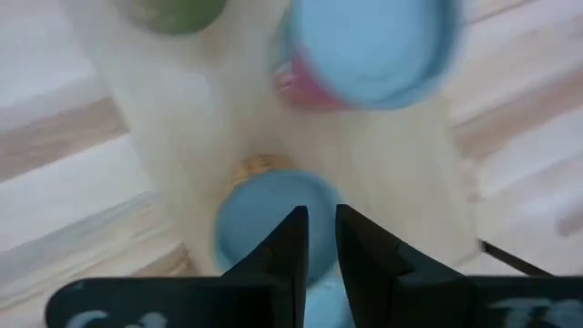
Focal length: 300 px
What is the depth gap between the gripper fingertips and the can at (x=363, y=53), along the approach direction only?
1.8 cm
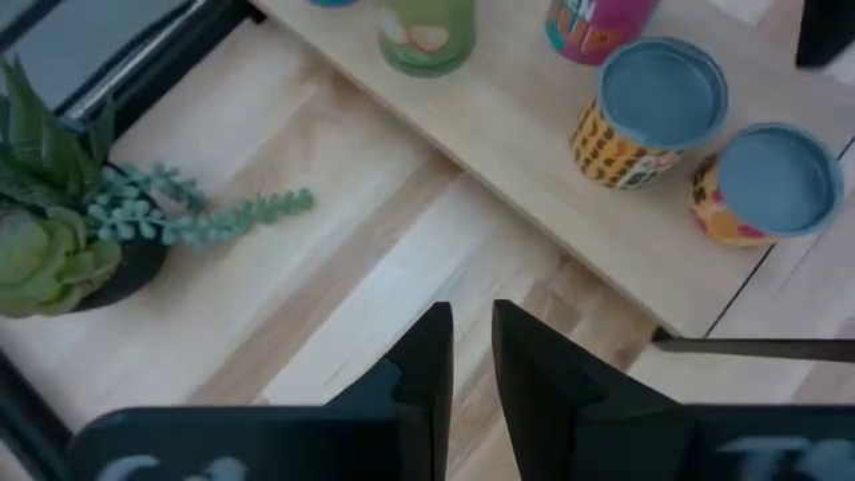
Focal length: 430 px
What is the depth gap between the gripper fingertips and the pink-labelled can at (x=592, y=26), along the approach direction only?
17.9 cm
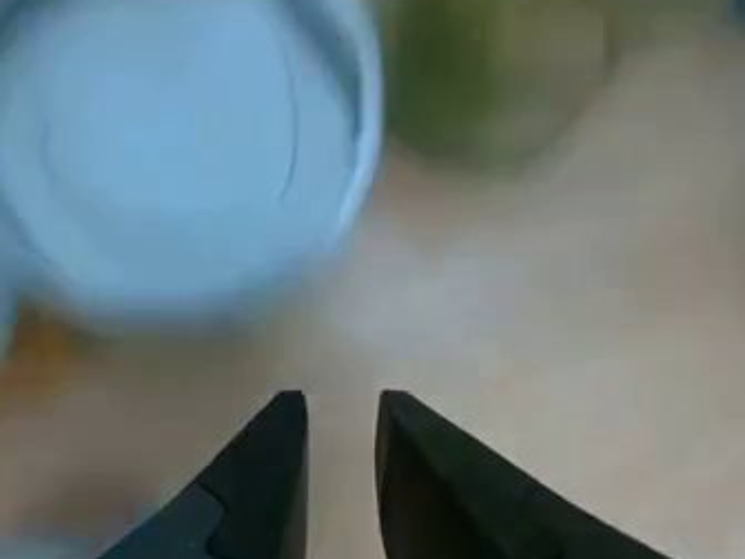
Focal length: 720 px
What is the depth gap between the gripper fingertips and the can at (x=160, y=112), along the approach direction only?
2.4 cm
